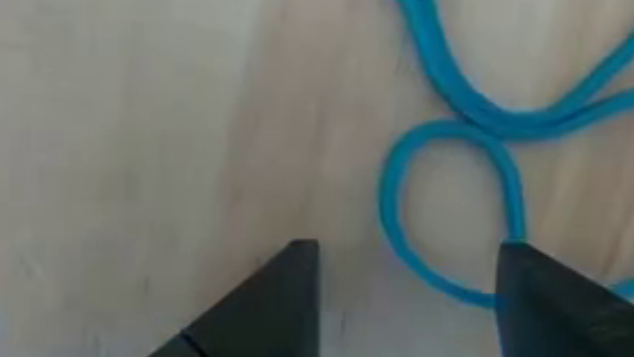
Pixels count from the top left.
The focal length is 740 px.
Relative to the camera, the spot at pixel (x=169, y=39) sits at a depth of 8.7 centimeters.
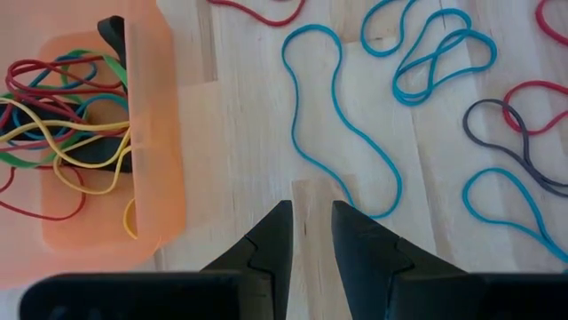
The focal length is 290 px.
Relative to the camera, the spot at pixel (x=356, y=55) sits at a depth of 20.3 centimeters.
